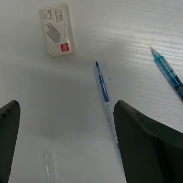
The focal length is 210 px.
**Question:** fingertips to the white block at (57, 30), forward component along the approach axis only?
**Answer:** 10.6 centimeters.

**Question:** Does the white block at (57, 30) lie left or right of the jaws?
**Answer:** Left.

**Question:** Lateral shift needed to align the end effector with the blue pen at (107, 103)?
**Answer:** Right 4.5 centimeters.

